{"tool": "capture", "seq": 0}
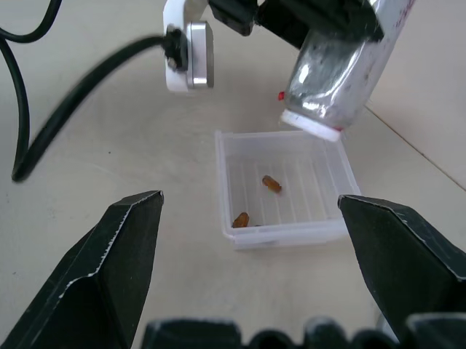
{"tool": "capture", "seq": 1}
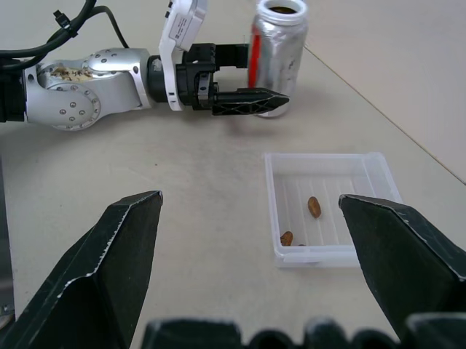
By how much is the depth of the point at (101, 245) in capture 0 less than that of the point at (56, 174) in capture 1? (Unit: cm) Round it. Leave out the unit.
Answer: 22
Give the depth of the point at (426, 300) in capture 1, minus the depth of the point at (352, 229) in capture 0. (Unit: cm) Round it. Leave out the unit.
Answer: -3
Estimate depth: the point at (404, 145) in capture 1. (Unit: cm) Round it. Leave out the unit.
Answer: 34
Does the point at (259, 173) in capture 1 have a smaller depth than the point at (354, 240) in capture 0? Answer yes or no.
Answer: no
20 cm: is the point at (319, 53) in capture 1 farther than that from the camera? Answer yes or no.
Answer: yes
